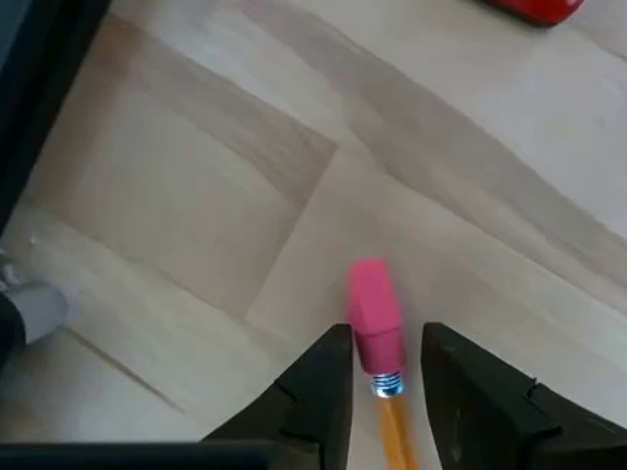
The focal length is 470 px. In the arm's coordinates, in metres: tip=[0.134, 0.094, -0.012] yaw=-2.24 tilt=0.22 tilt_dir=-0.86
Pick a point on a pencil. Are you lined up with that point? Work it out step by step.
Pencil: pixel (383, 381)
Going straight down, the gripper lands at: (384, 347)
Error right in the image ≈ 0.000 m
Error up in the image ≈ -0.008 m
Image right, in the arm's axes = (cos(yaw), sin(yaw)) = (cos(-2.24), sin(-2.24)) = (-0.620, -0.784)
Image up, in the arm's axes = (-sin(yaw), cos(yaw)) = (0.784, -0.620)
Move = error right * image right + error up * image up = 0.000 * (-0.620, -0.784) + (-0.008) * (0.784, -0.620) = (-0.006, 0.005) m
Target = tip + move = (0.134, 0.094) + (-0.006, 0.005) = (0.128, 0.099) m
Length of the move = sqrt((-0.006)^2 + 0.005^2) = 0.008 m
Lined up (within 0.02 m)? 0.008 < 0.02, so yes
